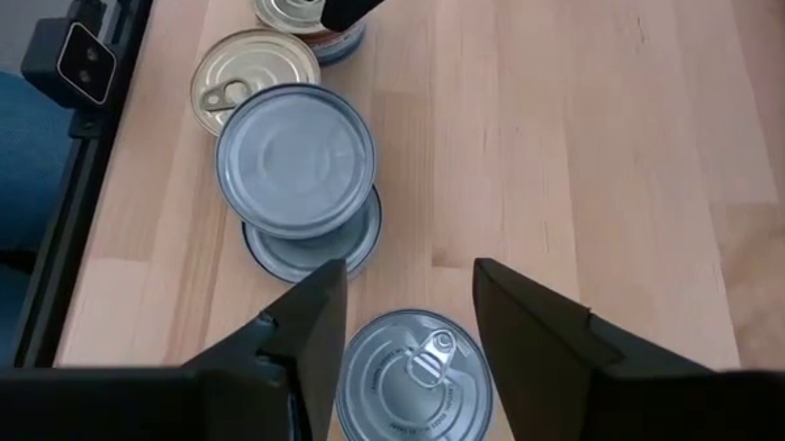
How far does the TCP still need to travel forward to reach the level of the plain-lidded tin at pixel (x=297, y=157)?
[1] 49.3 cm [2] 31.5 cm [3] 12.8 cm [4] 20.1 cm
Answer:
3
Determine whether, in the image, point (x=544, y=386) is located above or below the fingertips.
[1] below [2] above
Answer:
1
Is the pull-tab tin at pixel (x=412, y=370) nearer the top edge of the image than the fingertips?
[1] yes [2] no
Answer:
2
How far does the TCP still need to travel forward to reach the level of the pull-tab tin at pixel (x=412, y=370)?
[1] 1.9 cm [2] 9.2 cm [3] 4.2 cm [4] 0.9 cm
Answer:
2
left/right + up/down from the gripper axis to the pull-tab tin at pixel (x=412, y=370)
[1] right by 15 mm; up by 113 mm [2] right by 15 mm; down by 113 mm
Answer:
2
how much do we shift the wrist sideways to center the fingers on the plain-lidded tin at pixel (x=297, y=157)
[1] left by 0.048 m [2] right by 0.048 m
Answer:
1
